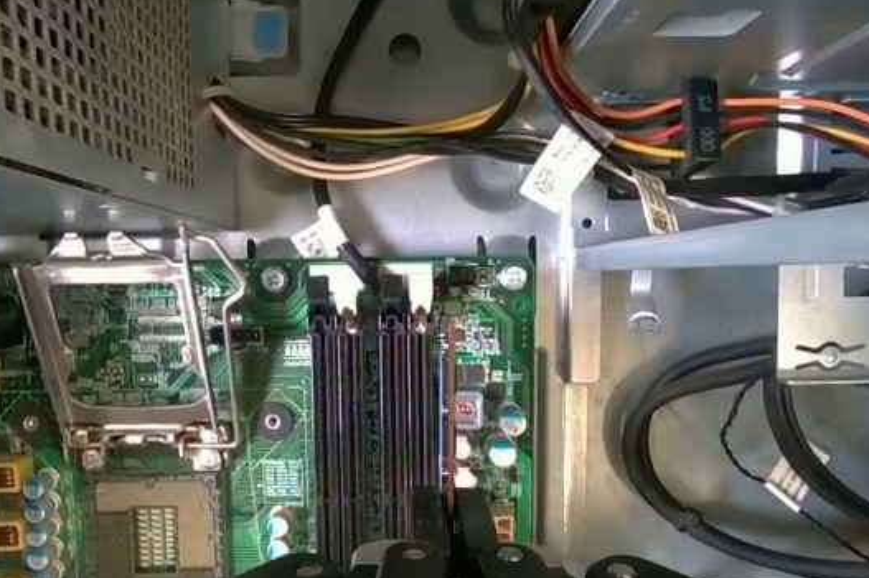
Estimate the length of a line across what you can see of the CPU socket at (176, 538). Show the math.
Actual size ≈ 4.2 cm
Edges: (89, 542), (224, 537)
Size in the image = √((224 - 89)² + (542 - 537)²) = 135 px
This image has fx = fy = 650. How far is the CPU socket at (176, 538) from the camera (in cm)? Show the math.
Depth = focal length × actual size / size in the image = 650 × 4.2 / 135 = 20.2 cm
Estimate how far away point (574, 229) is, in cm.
20.2
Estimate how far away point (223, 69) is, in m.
0.193
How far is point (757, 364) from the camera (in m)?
0.198
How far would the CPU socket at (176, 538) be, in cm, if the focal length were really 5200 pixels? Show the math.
Depth = focal length × actual size / size in the image = 5200 × 4.2 / 135 = 161.8 cm
